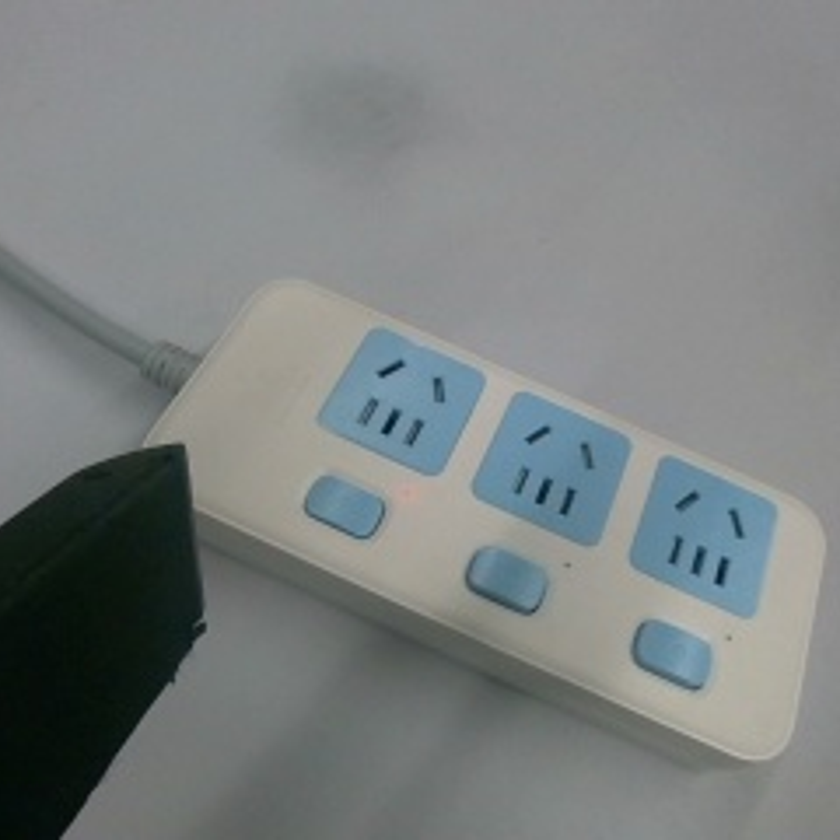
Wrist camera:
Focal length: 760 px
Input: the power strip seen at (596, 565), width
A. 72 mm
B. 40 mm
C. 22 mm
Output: A. 72 mm
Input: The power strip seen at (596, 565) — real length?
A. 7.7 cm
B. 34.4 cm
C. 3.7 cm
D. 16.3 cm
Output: D. 16.3 cm
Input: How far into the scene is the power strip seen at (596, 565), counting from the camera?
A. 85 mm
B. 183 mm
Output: B. 183 mm
